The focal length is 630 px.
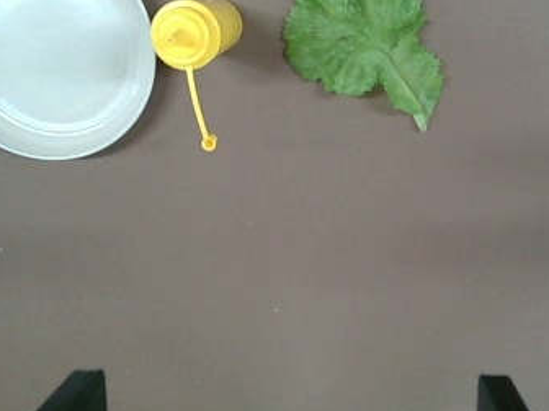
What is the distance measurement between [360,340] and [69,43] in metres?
0.400

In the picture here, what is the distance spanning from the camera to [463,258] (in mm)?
616

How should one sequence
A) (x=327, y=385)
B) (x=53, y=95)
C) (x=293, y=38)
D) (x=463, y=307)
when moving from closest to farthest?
(x=293, y=38) < (x=53, y=95) < (x=463, y=307) < (x=327, y=385)

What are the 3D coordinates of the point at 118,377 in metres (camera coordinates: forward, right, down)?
(0.692, -0.161, 0.178)

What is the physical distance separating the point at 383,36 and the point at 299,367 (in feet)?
1.148

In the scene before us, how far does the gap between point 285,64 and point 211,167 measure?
0.120 meters

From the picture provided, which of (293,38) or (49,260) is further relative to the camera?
(49,260)

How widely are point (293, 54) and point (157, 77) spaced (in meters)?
0.126

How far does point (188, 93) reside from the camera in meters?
0.584

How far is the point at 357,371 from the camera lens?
0.668 meters

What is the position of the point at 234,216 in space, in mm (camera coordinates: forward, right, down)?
(621, -37, 9)

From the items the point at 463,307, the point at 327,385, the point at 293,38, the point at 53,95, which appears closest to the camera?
the point at 293,38

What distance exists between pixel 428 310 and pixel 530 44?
27.9 centimetres

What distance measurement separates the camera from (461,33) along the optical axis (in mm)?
544

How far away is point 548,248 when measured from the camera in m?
0.605

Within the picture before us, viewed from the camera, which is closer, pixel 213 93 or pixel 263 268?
pixel 213 93

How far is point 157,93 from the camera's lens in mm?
587

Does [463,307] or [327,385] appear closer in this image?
[463,307]

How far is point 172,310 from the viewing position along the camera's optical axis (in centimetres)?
66.1

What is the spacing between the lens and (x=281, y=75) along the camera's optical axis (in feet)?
1.874

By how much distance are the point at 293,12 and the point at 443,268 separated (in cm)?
28.7

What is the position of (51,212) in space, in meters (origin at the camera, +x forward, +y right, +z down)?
(0.635, -0.213, 0.006)

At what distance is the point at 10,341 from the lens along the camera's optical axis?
27.07 inches
